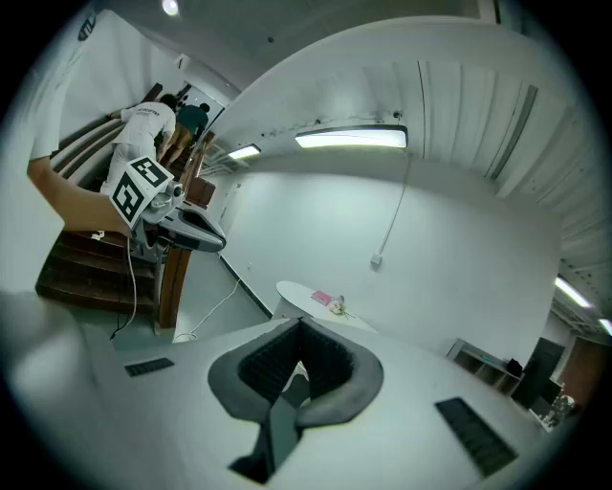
Operator: Estimate depth: the table at (x=308, y=300). Answer in metres.
Robot: 1.22 metres.
Operator: what is distance of the point at (x=348, y=296) to the camera
Answer in metres.
Robot: 1.40 metres, roughly.
Operator: How far into the scene is the point at (x=404, y=236), counting from the camera (metres)?
Robot: Maybe 1.22 metres.
Operator: What distance separates the point at (x=221, y=245) from the camera (metres)?
Robot: Close to 0.22 metres.
